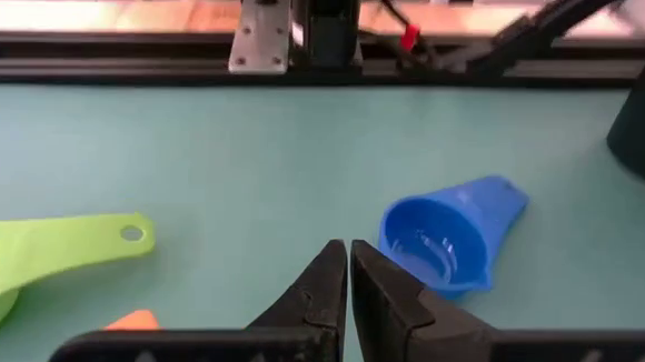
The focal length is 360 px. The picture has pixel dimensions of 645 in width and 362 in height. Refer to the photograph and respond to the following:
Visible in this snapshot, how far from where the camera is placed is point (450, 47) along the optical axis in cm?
35.0

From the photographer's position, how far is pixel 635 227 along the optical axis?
0.792 feet

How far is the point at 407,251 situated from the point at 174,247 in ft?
0.456

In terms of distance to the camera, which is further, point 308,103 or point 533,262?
point 308,103

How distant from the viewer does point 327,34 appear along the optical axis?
0.293 metres

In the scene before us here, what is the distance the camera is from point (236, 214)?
0.230 metres

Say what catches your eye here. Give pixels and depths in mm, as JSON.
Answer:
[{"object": "dark blue cup", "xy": [446, 239], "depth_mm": 212}, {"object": "green cup", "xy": [23, 255], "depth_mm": 170}]

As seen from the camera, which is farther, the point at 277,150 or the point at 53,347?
the point at 277,150

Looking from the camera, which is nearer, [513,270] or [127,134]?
[513,270]

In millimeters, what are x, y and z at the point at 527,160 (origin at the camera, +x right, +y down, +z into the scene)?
(157, -16, 278)

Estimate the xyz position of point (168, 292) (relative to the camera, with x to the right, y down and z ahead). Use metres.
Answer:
(-0.085, 0.062, 0.194)

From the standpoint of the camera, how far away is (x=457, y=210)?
0.207 meters

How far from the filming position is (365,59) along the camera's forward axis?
33.8 centimetres

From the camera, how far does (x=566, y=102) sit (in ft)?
1.084

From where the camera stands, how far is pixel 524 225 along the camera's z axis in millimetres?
236

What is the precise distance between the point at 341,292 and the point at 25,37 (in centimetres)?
42.4

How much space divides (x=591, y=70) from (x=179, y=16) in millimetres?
418

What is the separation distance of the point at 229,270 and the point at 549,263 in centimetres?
19.3
